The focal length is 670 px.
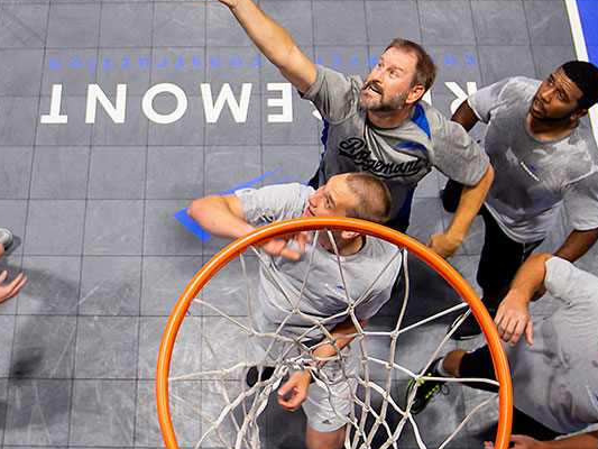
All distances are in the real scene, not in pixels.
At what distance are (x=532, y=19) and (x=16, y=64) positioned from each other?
4.11 meters

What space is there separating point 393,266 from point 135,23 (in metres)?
3.22

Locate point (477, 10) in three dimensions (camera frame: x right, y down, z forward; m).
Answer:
(1.42, -1.72, 5.49)

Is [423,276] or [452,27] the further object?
[452,27]

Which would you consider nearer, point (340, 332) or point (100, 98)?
point (340, 332)

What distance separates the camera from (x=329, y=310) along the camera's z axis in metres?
3.36

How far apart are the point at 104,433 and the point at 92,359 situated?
1.56 feet

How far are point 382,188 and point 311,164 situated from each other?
1.84m

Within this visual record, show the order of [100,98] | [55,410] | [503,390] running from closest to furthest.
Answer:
1. [503,390]
2. [55,410]
3. [100,98]

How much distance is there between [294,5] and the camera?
5.42m

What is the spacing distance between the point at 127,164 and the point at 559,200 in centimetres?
288

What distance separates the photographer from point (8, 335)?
13.9ft

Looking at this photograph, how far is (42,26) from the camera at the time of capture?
5.22 m

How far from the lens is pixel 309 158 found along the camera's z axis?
16.0 feet

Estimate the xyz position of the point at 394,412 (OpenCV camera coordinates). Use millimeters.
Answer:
(569, 1133, 4092)

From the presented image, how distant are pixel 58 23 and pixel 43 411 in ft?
9.97

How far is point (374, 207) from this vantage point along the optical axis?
9.99ft

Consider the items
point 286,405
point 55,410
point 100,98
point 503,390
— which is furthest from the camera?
point 100,98

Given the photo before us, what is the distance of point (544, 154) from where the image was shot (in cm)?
356

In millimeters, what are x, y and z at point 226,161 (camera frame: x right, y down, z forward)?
(-535, -462, 4846)

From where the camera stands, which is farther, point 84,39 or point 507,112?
point 84,39

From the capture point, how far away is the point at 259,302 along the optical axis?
347 cm

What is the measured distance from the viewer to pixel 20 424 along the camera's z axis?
4025 millimetres
